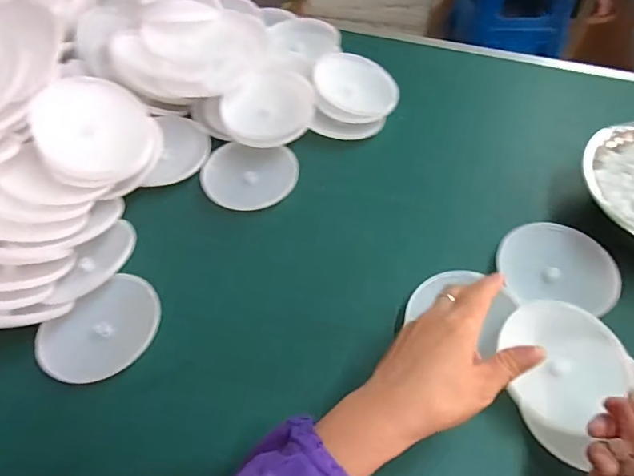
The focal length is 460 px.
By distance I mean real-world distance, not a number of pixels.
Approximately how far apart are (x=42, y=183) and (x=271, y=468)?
0.375 meters

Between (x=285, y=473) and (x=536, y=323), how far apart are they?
28.2 centimetres

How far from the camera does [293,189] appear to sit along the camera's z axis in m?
0.562

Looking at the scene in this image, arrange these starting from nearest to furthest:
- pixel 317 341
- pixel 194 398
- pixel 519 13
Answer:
pixel 194 398
pixel 317 341
pixel 519 13

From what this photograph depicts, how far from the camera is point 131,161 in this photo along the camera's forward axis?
0.506 m

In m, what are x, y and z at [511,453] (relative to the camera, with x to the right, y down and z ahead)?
(0.160, 0.177, 0.382)

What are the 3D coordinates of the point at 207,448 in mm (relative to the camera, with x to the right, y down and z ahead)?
(-112, 216, 478)

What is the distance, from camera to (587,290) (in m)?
0.460

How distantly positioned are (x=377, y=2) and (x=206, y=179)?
1.818 m

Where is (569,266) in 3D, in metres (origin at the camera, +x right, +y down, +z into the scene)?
(0.257, 0.029, 0.472)

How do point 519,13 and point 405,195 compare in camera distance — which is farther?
point 519,13

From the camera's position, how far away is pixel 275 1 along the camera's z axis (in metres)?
2.321

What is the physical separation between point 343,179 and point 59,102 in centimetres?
31.9

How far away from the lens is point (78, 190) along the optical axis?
0.485 meters

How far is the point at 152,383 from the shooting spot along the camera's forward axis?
46.9cm

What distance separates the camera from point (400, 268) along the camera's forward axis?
54.1cm

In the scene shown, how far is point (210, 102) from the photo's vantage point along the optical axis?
60.0cm

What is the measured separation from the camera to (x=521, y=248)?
487mm

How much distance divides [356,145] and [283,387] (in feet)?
0.987

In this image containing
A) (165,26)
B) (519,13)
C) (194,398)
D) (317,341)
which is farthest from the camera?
(519,13)

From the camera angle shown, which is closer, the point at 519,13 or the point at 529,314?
the point at 529,314

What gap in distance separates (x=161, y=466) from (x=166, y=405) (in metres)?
0.056

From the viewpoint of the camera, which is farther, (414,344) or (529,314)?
(529,314)
